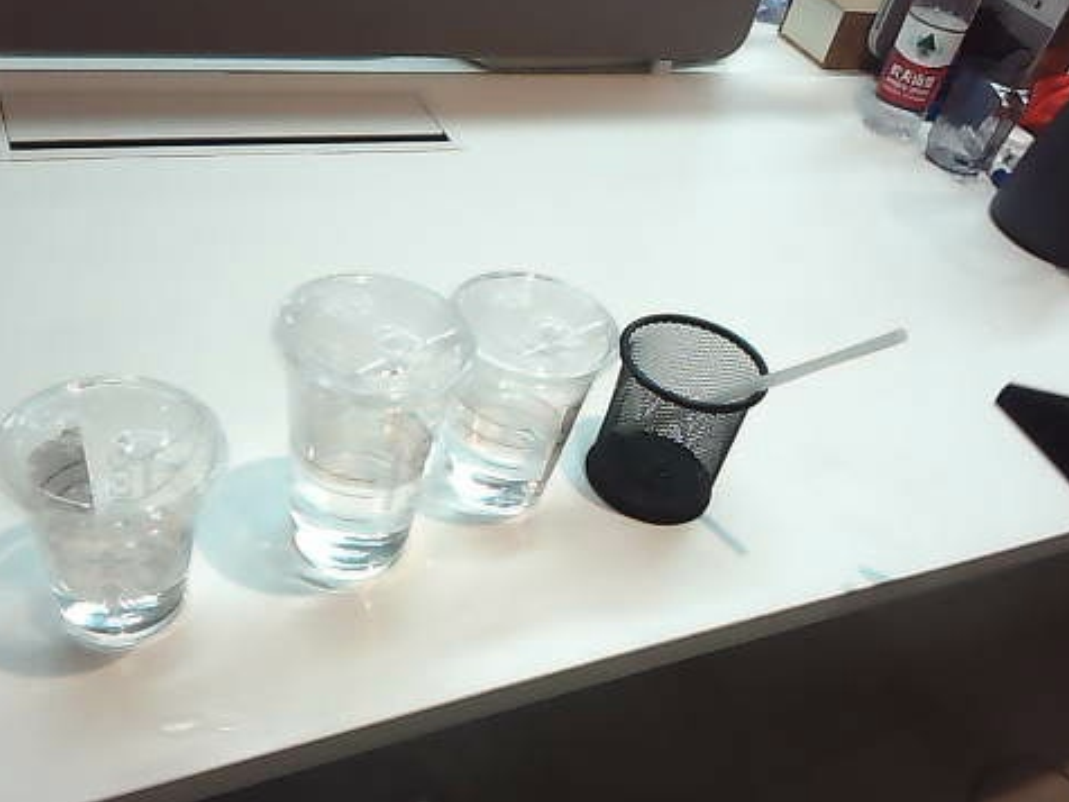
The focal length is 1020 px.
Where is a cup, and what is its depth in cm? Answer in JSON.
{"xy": [108, 463], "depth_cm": 45.7}
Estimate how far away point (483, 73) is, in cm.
108.7
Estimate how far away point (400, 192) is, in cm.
87.5
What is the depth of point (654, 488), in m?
0.626
